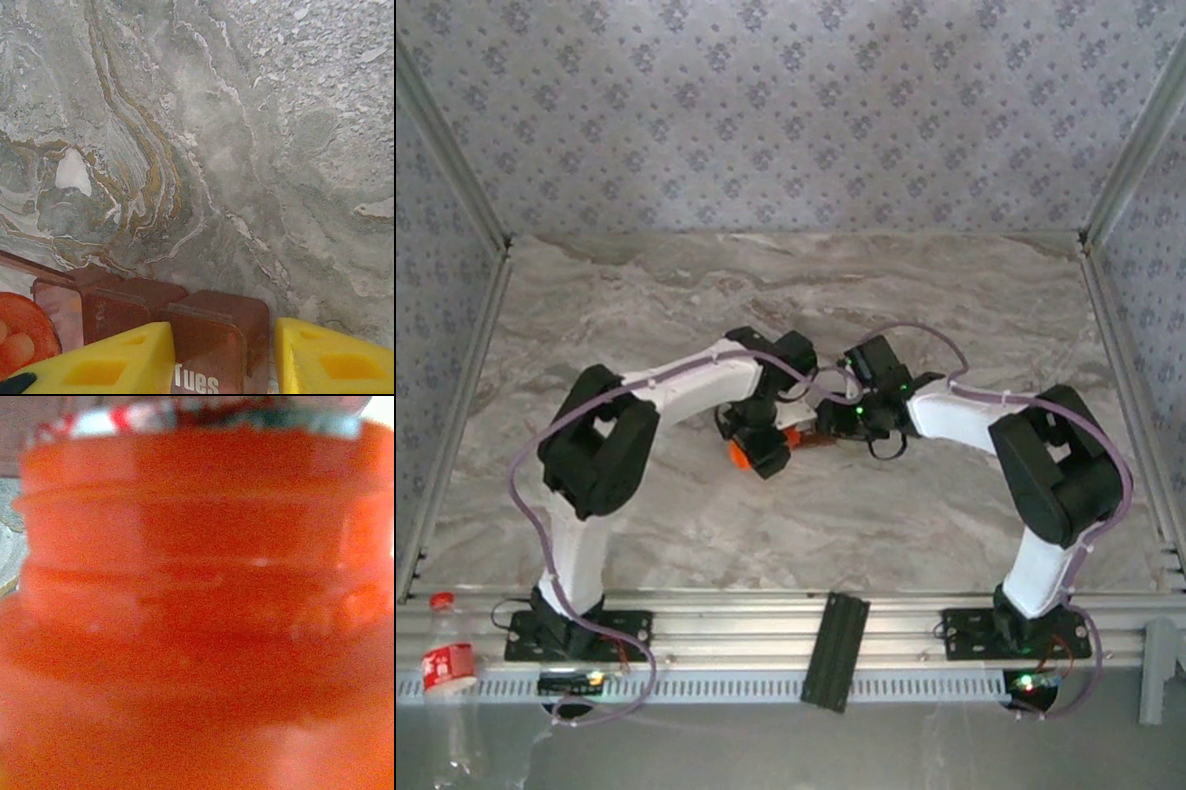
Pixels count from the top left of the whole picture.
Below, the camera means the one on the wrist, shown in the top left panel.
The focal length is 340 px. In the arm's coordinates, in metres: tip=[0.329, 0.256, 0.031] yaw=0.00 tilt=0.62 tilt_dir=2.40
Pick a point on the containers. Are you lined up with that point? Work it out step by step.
Containers: at (124, 303)
Going straight down, the gripper lands at: (223, 336)
Error right in the picture ≈ -0.031 m
Error up in the picture ≈ 0.007 m
Picture right, in the arm's axes = (cos(yaw), sin(yaw)) = (cos(0.00), sin(0.00)) = (1.000, 0.000)
Picture up, in the arm's axes = (-sin(yaw), cos(yaw)) = (0.000, 1.000)
Move = error right · picture right + error up · picture up = -0.031 · (1.000, 0.000) + 0.007 · (0.000, 1.000) = (-0.031, 0.007) m
Goal = tip + move = (0.329, 0.256) + (-0.031, 0.007) = (0.298, 0.263) m
Distance to move = √((-0.031)² + 0.007²) = 0.032 m
Lined up (within 0.02 m)? 0.032 ≥ 0.02, so no
